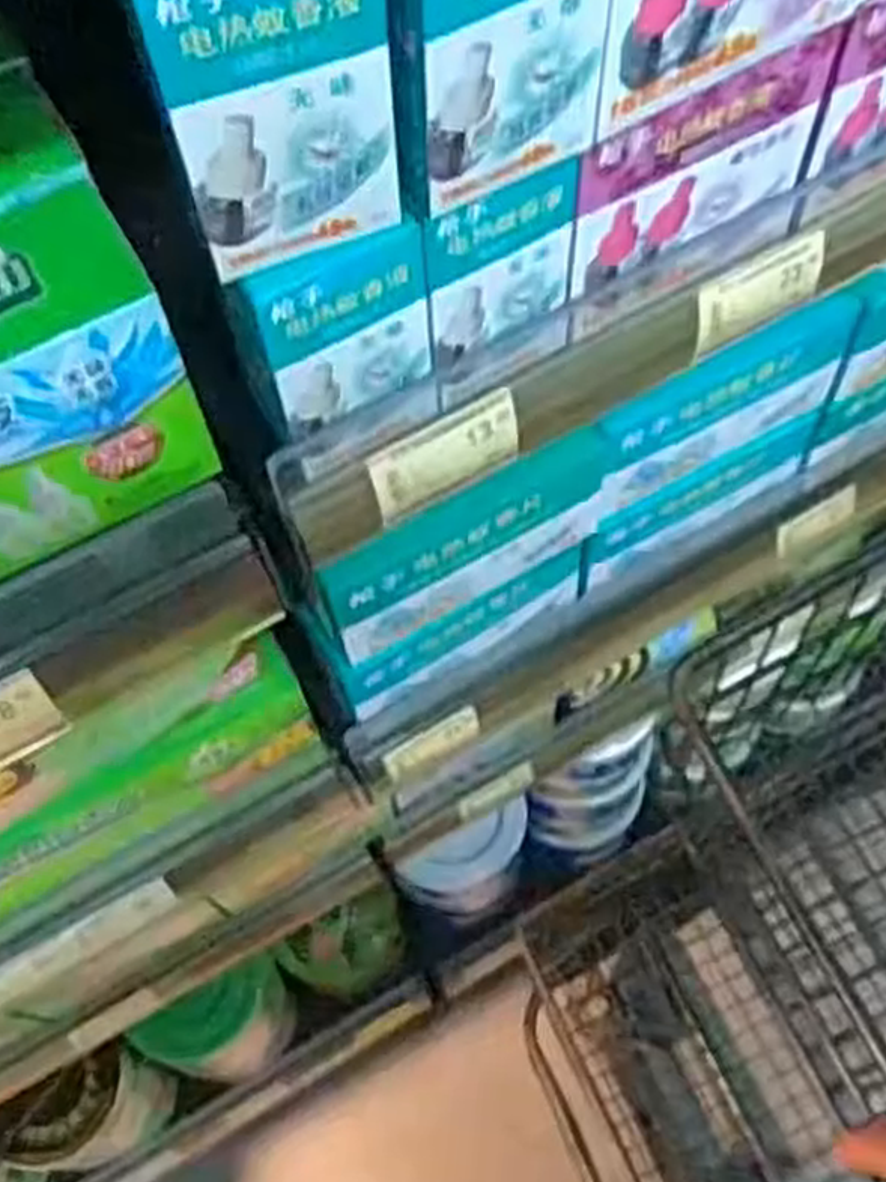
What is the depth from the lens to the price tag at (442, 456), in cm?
45.3
